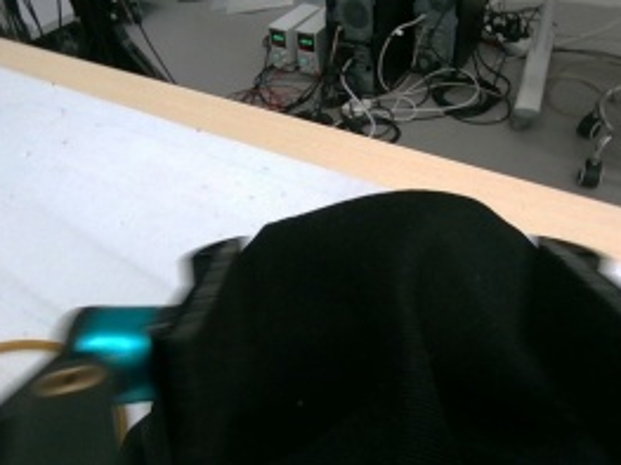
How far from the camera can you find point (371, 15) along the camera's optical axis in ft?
4.840

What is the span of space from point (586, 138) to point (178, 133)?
1.317 m

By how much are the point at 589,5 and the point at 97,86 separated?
6.867 feet

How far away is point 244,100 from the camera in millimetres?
1738

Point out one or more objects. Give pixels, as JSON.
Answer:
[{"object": "crown", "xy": [414, 319]}]

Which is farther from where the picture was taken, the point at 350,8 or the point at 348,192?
the point at 350,8

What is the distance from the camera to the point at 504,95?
1599 millimetres

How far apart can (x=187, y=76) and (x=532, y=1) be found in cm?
139.8

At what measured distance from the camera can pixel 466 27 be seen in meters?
1.645

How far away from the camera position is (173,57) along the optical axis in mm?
2027

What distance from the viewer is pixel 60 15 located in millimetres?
1962

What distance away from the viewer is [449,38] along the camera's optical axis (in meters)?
1.604

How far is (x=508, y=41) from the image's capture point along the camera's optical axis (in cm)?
179.7

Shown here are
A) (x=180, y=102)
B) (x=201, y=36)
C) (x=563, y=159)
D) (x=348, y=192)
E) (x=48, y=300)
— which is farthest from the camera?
(x=201, y=36)

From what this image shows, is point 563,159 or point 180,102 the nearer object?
point 180,102

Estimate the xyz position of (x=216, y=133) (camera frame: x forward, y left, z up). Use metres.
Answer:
(0.485, 0.087, 0.092)

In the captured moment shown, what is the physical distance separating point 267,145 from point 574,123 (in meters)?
1.319

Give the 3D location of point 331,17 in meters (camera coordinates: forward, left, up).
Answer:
(1.559, -0.067, 0.646)
